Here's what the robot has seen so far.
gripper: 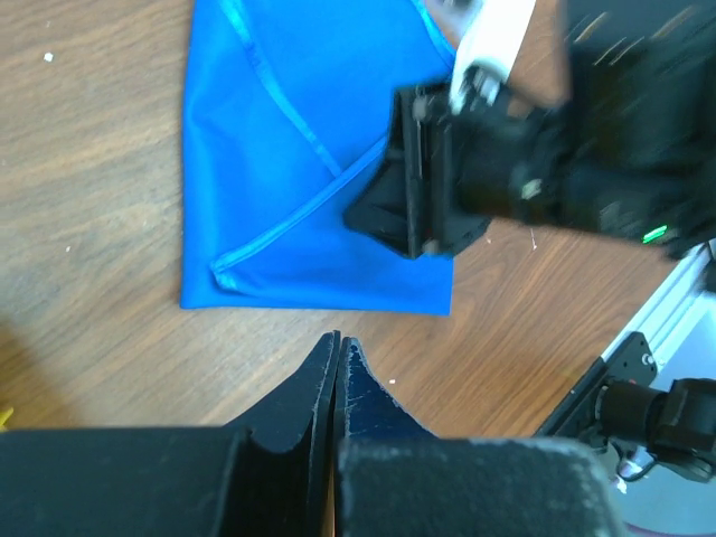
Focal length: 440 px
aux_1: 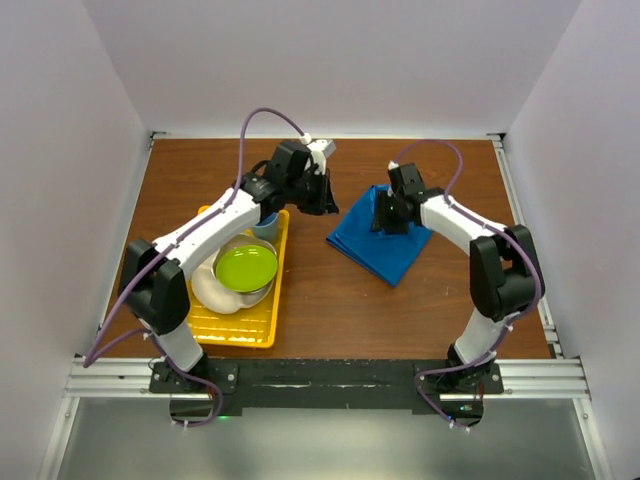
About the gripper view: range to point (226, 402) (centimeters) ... 31.1
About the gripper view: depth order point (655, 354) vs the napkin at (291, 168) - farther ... point (655, 354)
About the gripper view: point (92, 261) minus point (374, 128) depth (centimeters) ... -8.5
